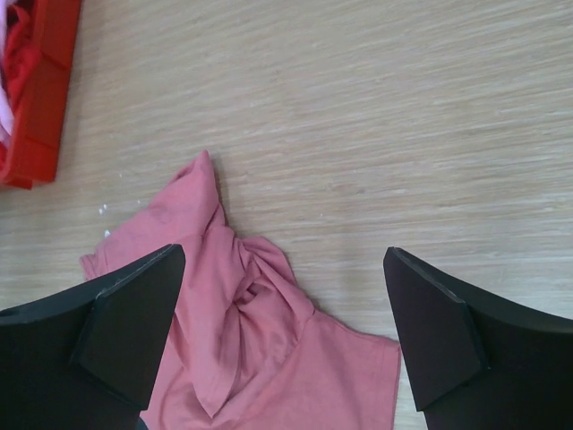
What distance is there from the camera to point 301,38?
1.426ft

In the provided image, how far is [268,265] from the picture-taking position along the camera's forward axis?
37.5 centimetres

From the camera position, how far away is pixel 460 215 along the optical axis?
32.9 centimetres

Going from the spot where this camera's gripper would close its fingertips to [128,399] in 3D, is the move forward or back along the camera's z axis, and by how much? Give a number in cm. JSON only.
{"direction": "back", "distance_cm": 4.8}

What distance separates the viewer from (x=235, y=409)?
365mm

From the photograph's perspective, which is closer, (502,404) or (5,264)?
(502,404)

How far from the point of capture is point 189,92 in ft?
1.603

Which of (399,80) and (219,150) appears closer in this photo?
(399,80)

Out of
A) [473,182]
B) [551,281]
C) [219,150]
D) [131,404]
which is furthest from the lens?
[219,150]

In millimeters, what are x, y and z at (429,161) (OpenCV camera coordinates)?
(141, -53, 349)

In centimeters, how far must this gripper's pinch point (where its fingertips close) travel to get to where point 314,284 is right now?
23.0

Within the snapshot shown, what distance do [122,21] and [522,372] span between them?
0.698 metres

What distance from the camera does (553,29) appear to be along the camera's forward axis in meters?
0.329

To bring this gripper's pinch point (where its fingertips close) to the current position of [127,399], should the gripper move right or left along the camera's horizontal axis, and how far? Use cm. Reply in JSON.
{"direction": "left", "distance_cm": 4.4}

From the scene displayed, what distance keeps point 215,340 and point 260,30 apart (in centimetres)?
38.9

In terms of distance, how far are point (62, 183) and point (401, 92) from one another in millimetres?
523

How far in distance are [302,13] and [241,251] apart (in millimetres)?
308

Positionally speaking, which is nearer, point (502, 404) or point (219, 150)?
point (502, 404)

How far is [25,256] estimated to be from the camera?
0.557 metres

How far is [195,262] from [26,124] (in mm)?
385

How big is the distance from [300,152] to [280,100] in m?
0.075

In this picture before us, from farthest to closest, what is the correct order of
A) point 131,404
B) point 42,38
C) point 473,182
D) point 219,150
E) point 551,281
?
point 42,38
point 219,150
point 473,182
point 551,281
point 131,404

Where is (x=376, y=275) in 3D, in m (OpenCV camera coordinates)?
(0.088, 0.060, 0.348)

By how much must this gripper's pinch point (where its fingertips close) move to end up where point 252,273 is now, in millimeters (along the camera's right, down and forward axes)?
(-36, 46, 230)

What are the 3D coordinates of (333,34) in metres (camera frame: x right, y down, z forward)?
(0.055, -0.216, 0.418)

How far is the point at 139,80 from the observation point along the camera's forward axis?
1.749 feet

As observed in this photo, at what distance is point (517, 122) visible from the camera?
1.065ft
